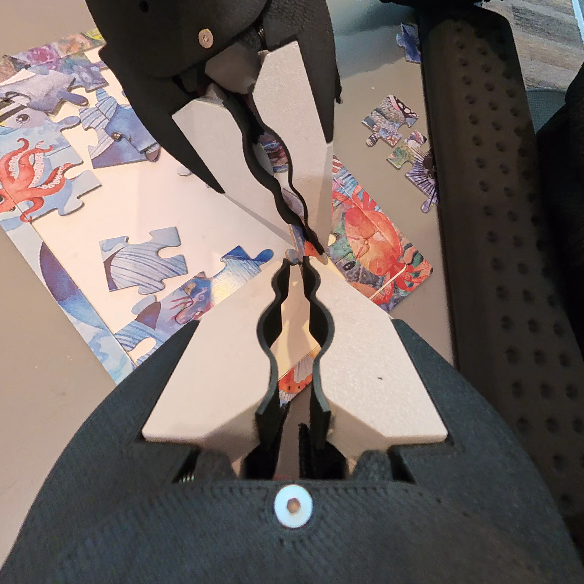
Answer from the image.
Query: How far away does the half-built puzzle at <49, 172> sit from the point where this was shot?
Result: roughly 20.1 cm
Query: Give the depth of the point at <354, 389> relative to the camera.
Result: roughly 7.3 cm
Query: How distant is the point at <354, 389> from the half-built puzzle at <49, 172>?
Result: roughly 23.6 cm
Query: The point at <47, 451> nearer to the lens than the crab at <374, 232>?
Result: yep
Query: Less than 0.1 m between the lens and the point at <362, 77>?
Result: nope
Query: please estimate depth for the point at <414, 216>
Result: roughly 24.6 cm
